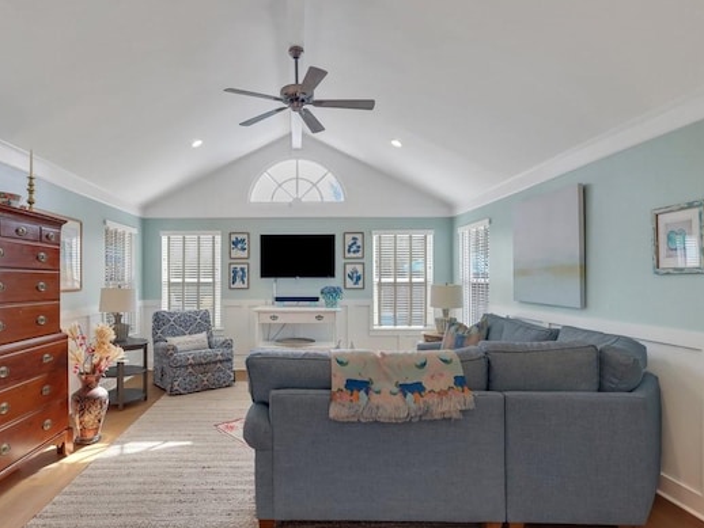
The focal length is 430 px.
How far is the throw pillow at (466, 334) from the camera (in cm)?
390.4
